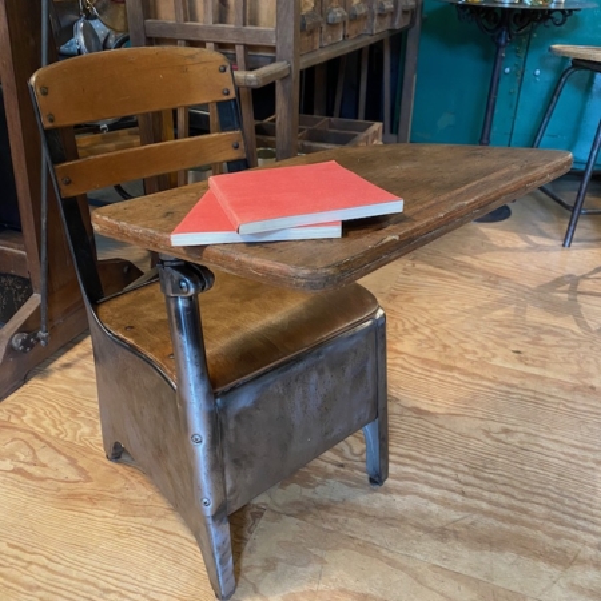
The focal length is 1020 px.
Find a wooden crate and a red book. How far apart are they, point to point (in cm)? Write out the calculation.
Wooden crate: pixel (323, 132), depth ≈ 220.7 cm
Red book: pixel (298, 196), depth ≈ 104.4 cm
Gap across the image ≈ 26.3 cm
Depth gap = 220.7 - 104.4 = 116.3 cm
Straight-line distance = √(gap across the image² + depth gap²) = √(26.3² + 116.3²) = 119.2 cm
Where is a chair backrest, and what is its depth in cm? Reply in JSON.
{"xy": [150, 106], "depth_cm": 134.3}
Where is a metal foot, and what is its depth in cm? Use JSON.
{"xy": [377, 452], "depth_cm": 142.8}
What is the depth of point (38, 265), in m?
1.676
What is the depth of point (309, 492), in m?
1.441
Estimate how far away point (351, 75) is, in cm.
281.5
